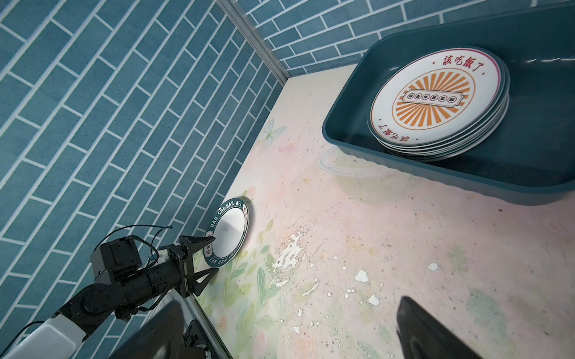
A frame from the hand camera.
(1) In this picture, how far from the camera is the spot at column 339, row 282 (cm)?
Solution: About 36.4 centimetres.
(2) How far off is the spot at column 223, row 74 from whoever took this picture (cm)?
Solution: I'd estimate 69.0 centimetres.
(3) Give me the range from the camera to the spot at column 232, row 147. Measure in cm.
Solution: Maybe 75.1 centimetres.
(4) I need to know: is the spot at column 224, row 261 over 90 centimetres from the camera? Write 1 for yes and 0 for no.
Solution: 0
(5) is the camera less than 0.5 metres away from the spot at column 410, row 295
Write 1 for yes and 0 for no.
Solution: 1
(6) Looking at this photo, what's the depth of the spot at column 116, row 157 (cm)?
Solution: It's 54.3 centimetres away.
